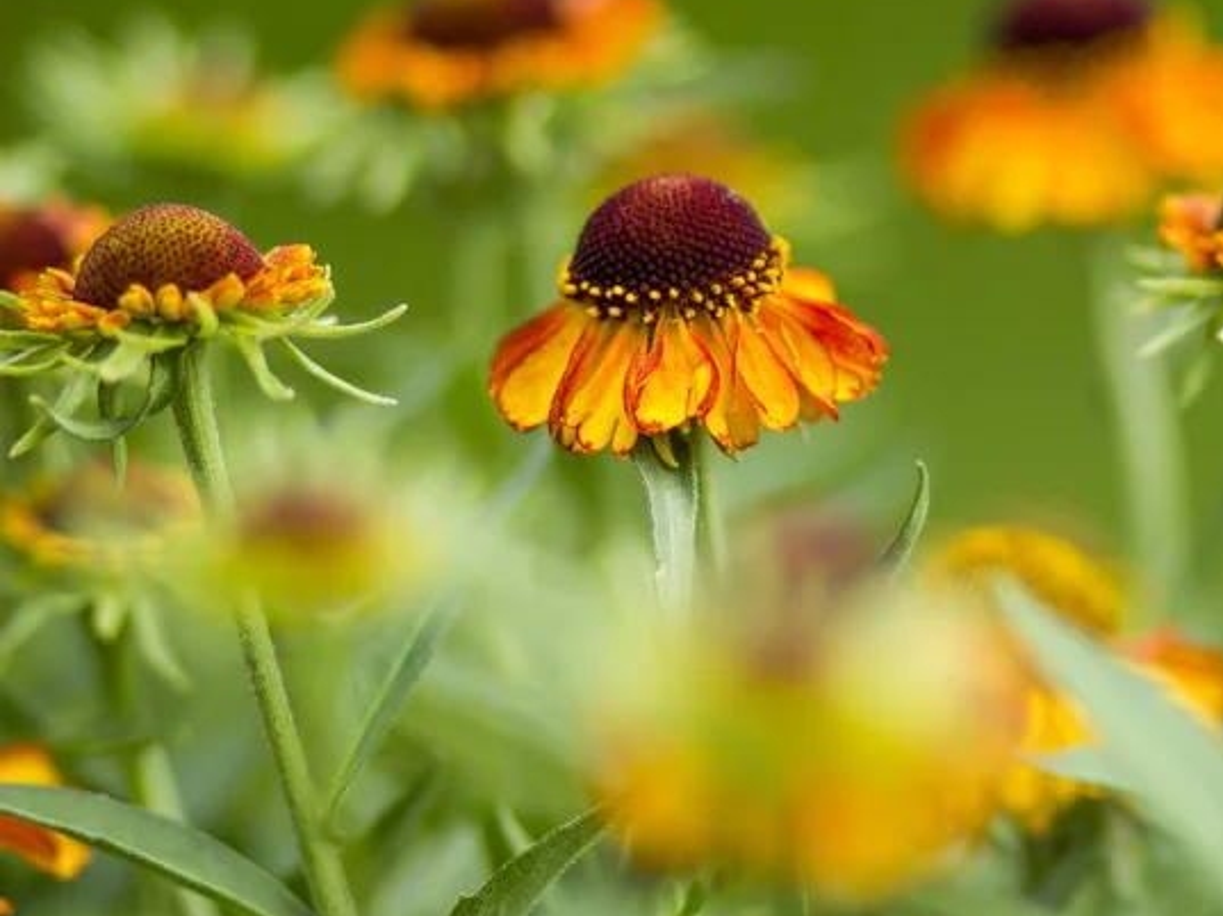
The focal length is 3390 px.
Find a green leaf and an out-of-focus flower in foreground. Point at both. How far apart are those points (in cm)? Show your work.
Green leaf: pixel (1203, 807), depth ≈ 33.9 cm
Out-of-focus flower in foreground: pixel (811, 743), depth ≈ 28.9 cm
Difference in the image plane ≈ 4.3 cm
Depth difference = 33.9 - 28.9 = 5.0 cm
Straight-line distance = √(difference in the image plane² + depth difference²) = √(4.3² + 5.0²) = 6.6 cm
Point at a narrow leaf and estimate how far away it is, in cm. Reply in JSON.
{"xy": [499, 912], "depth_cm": 36.6}
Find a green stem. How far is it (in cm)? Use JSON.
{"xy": [281, 712], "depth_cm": 38.1}
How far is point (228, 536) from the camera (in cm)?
37.4
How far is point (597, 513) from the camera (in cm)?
56.0
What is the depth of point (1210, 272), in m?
0.424
